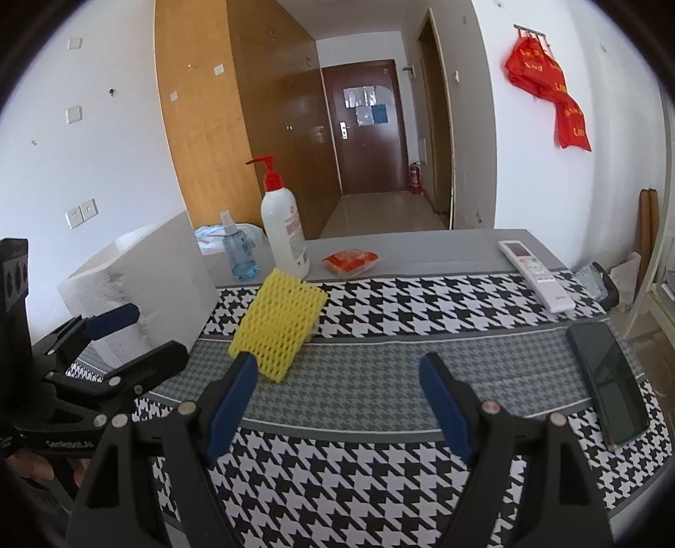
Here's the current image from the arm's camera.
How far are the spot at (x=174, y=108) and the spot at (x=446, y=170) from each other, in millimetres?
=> That's roughly 2509 millimetres.
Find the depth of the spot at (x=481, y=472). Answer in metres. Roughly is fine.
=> Somewhere near 0.05 metres.
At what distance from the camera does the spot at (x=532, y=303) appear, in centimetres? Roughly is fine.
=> 27 centimetres from the camera.
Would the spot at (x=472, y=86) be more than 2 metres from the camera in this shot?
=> no
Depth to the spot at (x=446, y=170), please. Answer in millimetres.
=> Roughly 2344 millimetres.
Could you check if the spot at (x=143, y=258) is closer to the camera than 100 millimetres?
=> no
